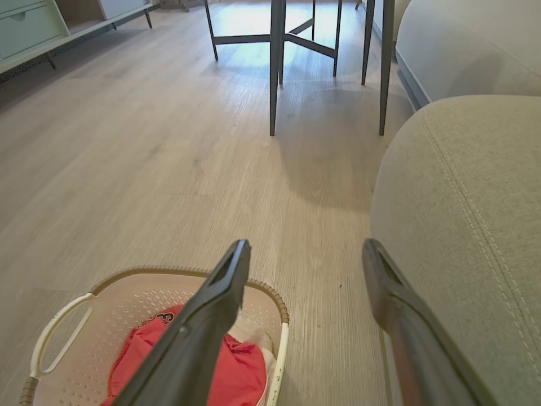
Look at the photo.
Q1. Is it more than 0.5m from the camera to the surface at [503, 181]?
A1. no

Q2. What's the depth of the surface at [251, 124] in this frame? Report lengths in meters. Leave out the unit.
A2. 1.07

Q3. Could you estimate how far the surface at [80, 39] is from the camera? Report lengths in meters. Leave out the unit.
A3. 2.20

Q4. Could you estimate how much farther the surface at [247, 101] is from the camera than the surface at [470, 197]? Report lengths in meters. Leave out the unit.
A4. 0.98

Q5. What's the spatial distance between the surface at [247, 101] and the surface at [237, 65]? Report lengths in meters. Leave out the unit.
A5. 0.50

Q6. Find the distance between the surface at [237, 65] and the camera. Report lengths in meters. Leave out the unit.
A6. 1.59

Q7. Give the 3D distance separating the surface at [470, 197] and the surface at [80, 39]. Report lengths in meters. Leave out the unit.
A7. 2.81

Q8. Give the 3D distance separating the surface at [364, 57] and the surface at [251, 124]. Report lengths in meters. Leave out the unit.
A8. 0.66

